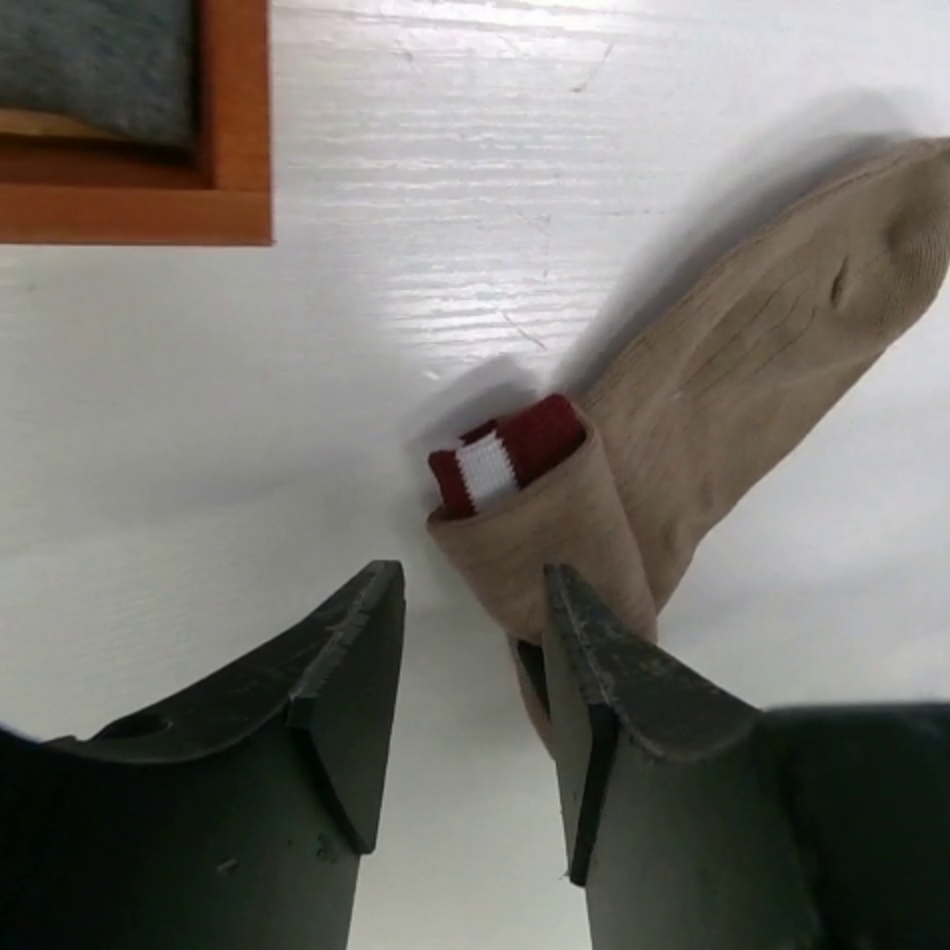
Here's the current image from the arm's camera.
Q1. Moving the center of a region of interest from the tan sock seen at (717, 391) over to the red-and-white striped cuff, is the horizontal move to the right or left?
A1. left

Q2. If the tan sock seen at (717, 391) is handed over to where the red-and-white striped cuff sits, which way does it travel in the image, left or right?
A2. left

